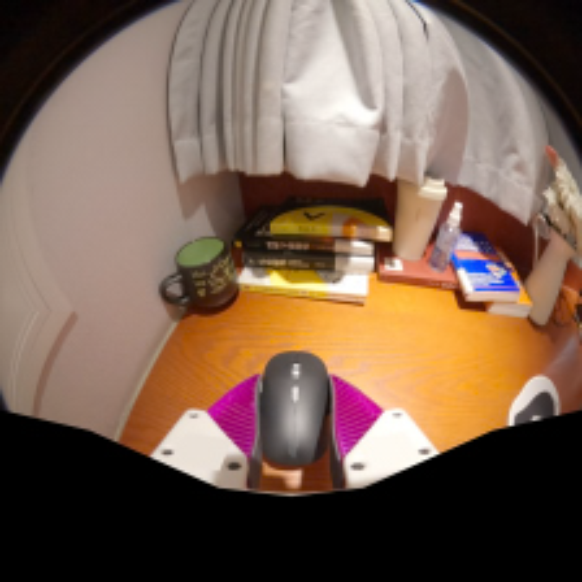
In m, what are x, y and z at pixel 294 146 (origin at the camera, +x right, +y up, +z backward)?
(0.004, 0.159, -0.216)

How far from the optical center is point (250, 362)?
0.952 feet

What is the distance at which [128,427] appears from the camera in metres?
0.20

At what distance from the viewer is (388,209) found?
446 millimetres

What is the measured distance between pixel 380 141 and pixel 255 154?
0.506ft

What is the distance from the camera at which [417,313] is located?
0.33 m

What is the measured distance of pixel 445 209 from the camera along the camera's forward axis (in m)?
0.40

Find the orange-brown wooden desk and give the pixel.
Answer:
[391,352]

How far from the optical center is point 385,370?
0.26m

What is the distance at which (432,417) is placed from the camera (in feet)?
0.67

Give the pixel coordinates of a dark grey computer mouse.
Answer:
(294, 409)

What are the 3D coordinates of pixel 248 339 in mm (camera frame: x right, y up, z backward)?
(-62, -70, -319)

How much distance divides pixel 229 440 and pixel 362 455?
5.4 centimetres

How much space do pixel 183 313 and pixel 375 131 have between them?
389 mm

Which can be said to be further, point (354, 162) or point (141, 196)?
point (141, 196)

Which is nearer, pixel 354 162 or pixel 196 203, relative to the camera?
pixel 354 162

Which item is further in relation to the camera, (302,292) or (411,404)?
(302,292)

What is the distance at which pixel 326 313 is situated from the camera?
1.129 ft

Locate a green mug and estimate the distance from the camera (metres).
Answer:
(203, 268), 0.295 metres

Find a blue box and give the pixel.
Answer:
(489,271)

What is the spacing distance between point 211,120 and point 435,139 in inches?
13.35
